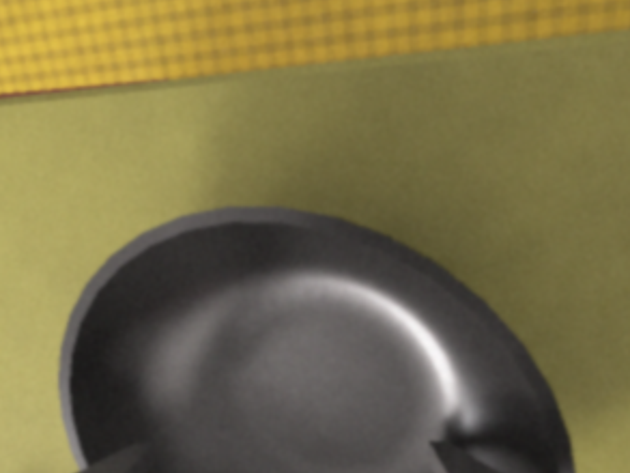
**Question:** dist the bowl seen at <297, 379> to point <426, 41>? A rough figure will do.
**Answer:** approx. 763 mm

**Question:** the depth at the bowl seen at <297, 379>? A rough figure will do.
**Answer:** approx. 145 mm

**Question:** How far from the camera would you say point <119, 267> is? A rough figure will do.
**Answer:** approx. 115 mm

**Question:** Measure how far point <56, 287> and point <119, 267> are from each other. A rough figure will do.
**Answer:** approx. 64 mm

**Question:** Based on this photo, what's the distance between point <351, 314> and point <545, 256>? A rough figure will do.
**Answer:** approx. 47 mm

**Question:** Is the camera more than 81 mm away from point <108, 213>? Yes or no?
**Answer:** yes

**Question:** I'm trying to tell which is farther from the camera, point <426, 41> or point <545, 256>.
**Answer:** point <426, 41>

